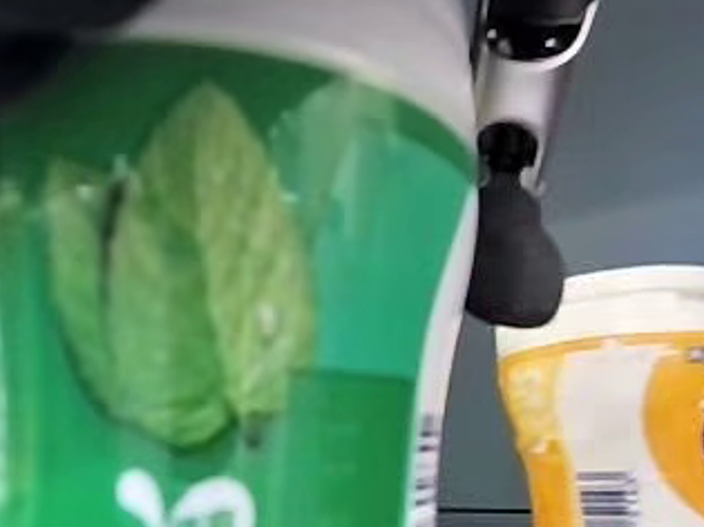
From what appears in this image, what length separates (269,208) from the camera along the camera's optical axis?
0.055 meters

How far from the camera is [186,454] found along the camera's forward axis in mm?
50

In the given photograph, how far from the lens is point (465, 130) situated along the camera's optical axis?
0.220ft

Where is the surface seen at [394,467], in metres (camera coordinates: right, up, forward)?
(0.004, -0.017, 0.057)

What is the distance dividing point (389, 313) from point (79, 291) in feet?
0.080

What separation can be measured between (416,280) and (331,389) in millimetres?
13

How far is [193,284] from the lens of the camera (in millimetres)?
52

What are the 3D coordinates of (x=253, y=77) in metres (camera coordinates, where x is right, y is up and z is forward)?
(-0.008, 0.014, 0.055)

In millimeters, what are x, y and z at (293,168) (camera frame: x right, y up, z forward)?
(-5, 7, 56)

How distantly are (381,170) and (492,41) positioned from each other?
52mm

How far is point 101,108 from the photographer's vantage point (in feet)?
0.175

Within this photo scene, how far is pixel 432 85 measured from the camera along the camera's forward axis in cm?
6.3

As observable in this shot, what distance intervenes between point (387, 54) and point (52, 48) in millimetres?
26

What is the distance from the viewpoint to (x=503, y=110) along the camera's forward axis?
0.355 feet

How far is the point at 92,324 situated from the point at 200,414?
0.40 inches

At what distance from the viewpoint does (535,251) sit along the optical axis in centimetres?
10.5

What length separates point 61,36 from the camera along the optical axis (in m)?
0.054
